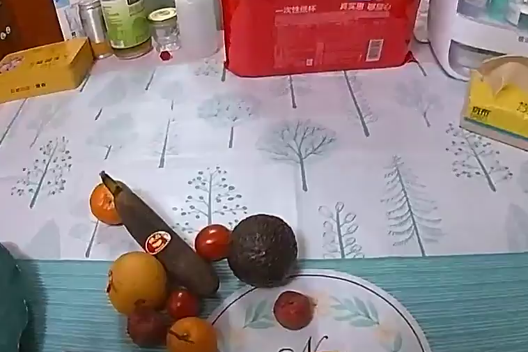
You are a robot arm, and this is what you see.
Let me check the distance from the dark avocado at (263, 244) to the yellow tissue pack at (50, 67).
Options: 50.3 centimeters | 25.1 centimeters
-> 50.3 centimeters
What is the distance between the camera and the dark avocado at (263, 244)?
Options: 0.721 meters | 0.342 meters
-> 0.342 meters
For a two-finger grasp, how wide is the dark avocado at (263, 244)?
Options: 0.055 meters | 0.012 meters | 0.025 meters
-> 0.055 meters
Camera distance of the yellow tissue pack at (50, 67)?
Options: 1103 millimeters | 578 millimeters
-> 578 millimeters
